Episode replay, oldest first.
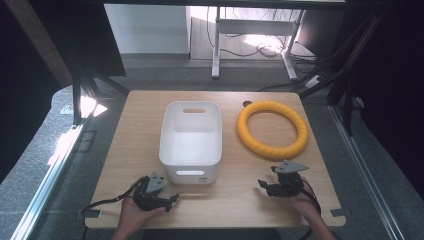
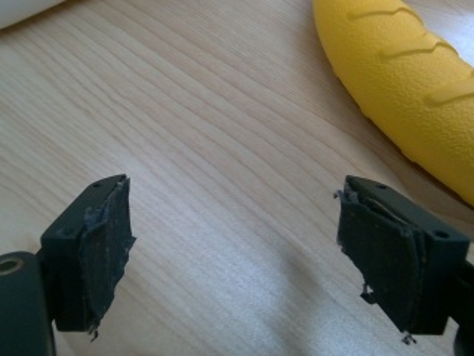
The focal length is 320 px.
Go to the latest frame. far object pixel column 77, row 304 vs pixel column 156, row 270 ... Pixel column 156, row 270
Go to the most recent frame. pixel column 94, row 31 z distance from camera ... 18 centimetres
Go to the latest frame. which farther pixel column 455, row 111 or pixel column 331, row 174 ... Pixel column 331, row 174
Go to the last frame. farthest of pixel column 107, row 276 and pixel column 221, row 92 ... Pixel column 221, row 92
